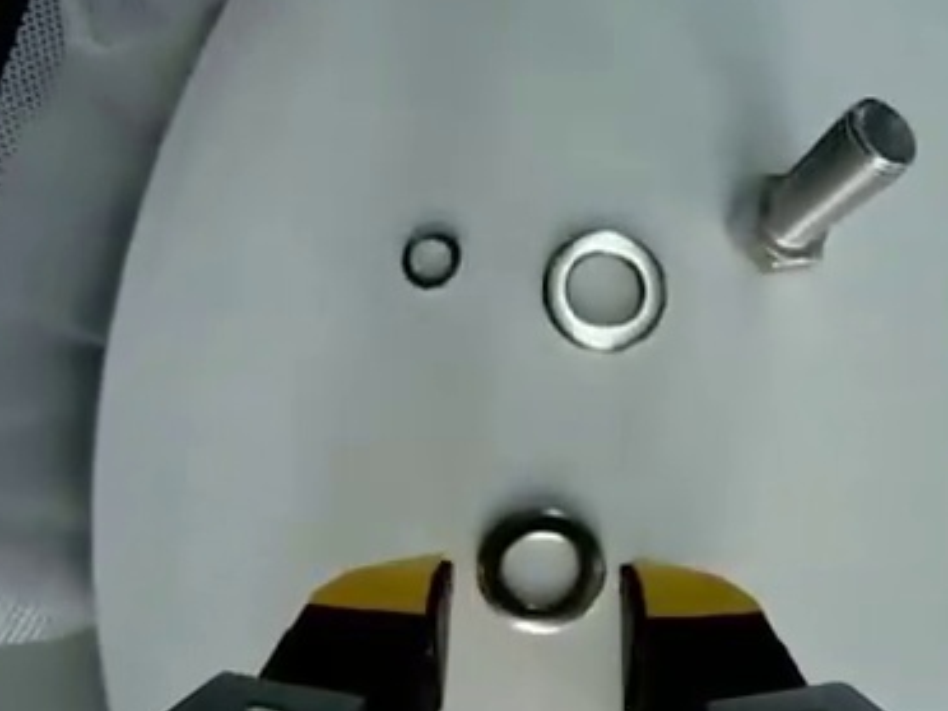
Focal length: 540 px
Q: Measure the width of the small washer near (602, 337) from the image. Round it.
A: 3 centimeters.
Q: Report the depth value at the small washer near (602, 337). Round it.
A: 15 centimeters.
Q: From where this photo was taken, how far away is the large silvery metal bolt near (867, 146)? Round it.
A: 9 centimeters.
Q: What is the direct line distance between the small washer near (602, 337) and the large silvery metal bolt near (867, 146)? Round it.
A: 8 centimeters.
